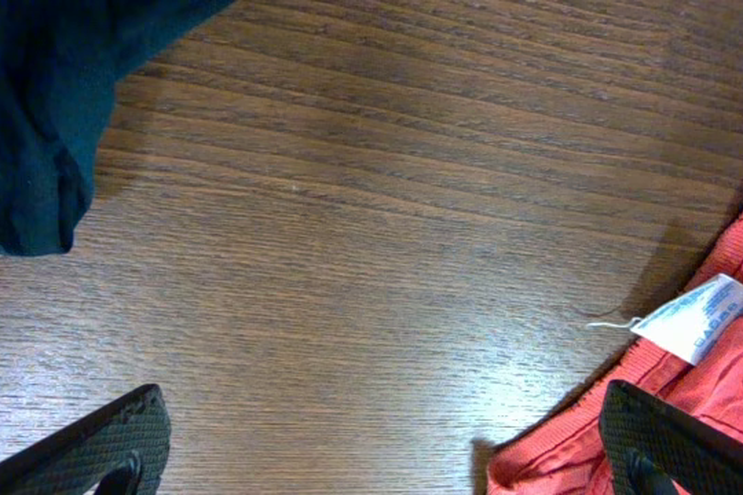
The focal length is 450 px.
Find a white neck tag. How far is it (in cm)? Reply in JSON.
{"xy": [684, 325], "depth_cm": 15.6}
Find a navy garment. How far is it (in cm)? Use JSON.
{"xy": [43, 54], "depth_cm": 8.7}
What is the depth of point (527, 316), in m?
0.152
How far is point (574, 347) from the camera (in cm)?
16.0
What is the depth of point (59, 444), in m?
0.067
